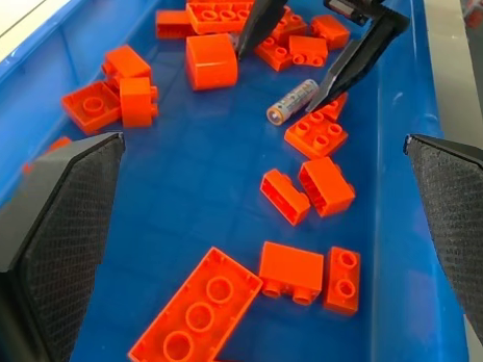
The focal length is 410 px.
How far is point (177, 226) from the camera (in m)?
0.216
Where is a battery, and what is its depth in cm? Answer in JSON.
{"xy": [298, 98], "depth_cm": 27.7}
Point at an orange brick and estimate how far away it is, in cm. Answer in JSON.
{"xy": [291, 270], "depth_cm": 19.1}
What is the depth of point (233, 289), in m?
0.187
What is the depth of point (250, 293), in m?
0.186
